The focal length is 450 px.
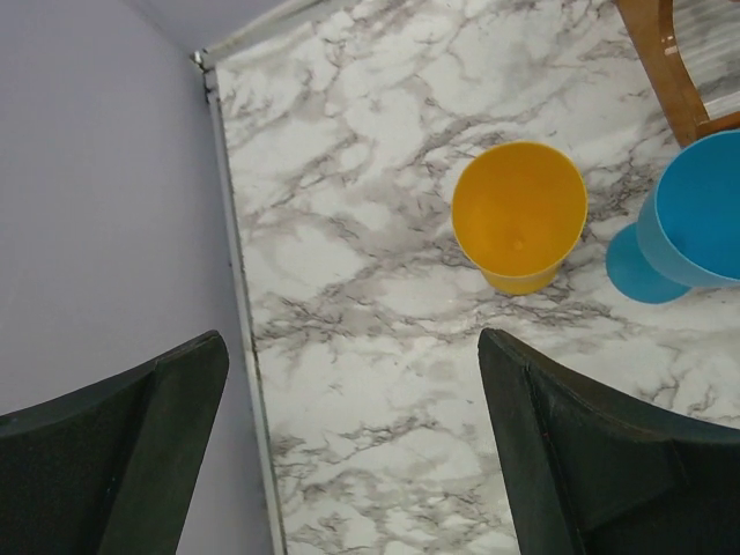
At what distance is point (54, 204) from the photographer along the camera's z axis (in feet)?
1.203

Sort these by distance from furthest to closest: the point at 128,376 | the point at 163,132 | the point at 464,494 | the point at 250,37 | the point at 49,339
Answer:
the point at 250,37 > the point at 163,132 > the point at 464,494 > the point at 49,339 > the point at 128,376

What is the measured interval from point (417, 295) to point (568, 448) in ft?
1.221

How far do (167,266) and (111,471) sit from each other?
16.79 inches

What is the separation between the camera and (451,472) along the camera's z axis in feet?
1.396

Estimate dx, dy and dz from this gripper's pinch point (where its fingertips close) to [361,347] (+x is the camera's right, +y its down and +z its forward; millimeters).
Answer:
(-6, 47, 319)

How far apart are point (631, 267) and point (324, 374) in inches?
12.21

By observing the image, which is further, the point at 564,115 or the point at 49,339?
the point at 564,115

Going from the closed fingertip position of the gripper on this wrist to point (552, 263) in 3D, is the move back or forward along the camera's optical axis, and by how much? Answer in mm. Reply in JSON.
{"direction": "forward", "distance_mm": 132}

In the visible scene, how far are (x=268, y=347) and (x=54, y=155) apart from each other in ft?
0.870

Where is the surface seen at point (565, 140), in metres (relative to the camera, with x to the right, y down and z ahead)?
(0.183, -0.137, 0.431)

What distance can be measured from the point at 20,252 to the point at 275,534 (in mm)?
361

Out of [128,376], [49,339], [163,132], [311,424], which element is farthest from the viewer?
[163,132]

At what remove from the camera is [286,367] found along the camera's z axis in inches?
19.35

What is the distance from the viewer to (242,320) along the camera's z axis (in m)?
0.530

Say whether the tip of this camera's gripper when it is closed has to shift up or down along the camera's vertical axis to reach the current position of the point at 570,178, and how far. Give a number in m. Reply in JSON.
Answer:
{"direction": "up", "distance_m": 0.082}

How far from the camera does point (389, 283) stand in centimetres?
46.7

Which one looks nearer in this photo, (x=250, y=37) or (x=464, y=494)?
(x=464, y=494)

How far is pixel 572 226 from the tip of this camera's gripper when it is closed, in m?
0.186

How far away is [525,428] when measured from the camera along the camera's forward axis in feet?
0.352

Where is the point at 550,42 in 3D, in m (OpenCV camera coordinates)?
(0.176, -0.240, 0.447)

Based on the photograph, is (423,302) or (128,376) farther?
(423,302)

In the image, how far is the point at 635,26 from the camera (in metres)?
0.407

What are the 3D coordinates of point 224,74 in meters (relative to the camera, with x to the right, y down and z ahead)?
(-0.189, -0.264, 0.568)

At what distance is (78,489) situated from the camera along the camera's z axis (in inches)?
2.91

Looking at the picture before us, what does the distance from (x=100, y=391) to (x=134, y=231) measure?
0.399m

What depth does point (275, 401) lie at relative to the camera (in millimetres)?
490
